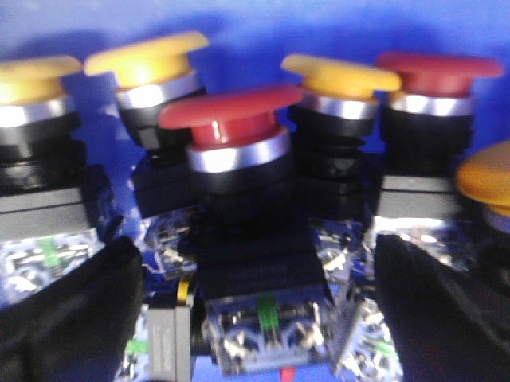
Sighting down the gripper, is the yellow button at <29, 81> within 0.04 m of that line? no
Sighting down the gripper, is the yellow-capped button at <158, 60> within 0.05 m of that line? no
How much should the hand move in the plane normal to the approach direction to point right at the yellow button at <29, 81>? 0.06 m left, 0.06 m up
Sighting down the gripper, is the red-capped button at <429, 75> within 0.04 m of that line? no
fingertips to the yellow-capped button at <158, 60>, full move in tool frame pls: 0.02 m left, 0.06 m up, 0.01 m forward
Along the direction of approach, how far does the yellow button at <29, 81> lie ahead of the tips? ~0.01 m
